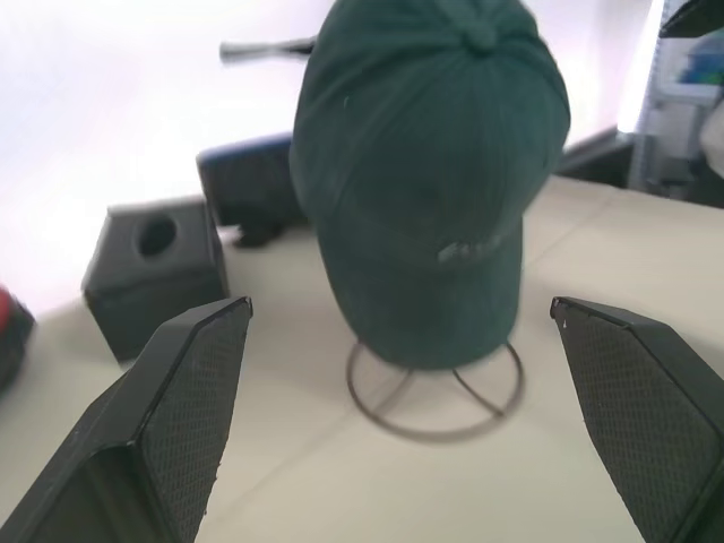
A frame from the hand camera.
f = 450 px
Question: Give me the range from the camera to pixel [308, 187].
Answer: 259mm.

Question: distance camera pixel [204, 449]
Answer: 74mm.

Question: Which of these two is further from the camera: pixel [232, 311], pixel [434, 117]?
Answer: Pixel [434, 117].

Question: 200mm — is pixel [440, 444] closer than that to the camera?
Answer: No.

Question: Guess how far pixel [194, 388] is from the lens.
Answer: 71mm.

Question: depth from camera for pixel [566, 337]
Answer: 99mm.

